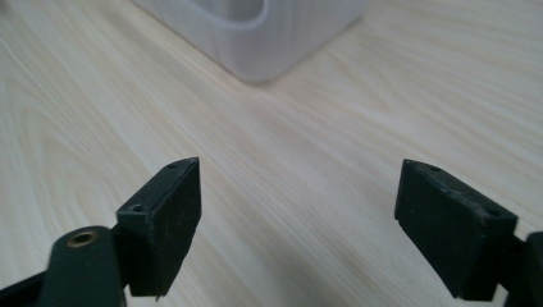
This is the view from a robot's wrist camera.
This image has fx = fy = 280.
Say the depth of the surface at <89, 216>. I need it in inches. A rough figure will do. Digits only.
6
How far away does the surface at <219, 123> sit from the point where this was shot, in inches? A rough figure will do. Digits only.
7
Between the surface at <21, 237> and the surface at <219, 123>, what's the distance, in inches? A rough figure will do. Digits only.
5
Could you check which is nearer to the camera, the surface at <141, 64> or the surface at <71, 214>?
surface at <71, 214>
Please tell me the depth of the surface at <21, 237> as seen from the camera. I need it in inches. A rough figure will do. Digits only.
6
